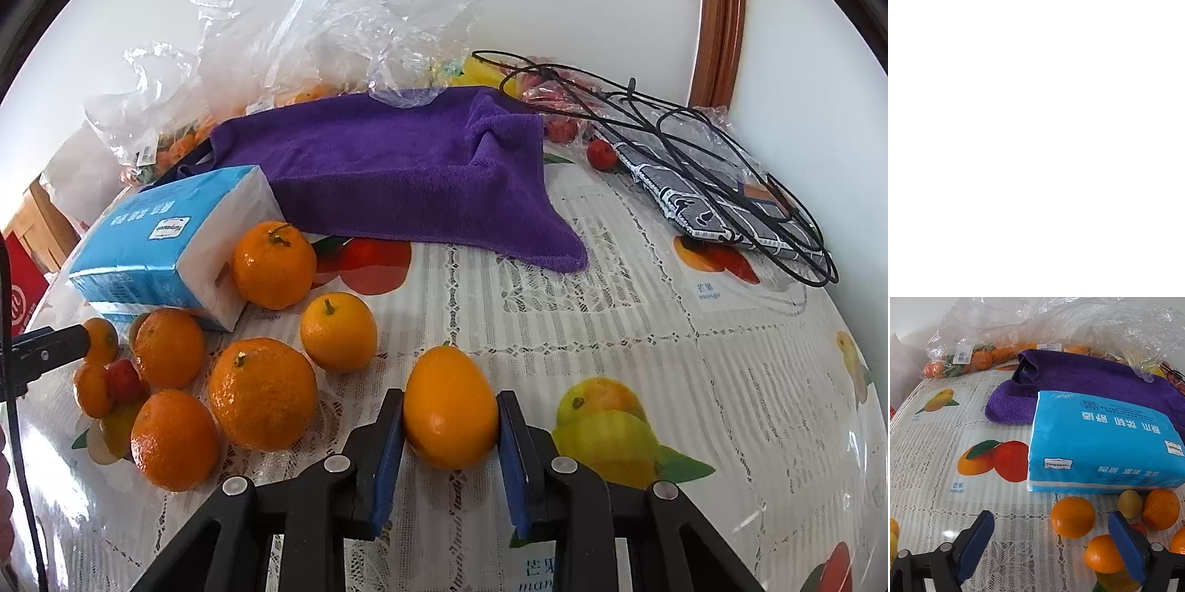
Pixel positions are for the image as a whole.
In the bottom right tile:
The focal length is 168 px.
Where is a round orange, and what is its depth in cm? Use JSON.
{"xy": [1072, 516], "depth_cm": 11.7}
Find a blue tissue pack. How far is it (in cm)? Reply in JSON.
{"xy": [1106, 442], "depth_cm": 11.5}
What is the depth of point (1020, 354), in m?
0.266
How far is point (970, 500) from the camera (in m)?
0.141
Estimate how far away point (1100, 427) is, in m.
0.122
